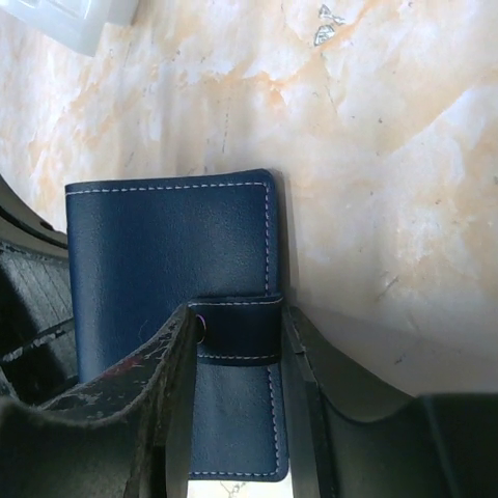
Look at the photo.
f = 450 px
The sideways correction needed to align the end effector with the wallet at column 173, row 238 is 2.4 centimeters left.
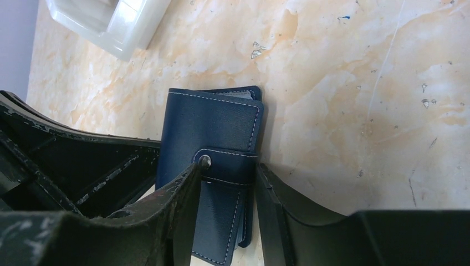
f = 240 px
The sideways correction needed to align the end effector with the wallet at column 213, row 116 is 1.0 centimeters left.
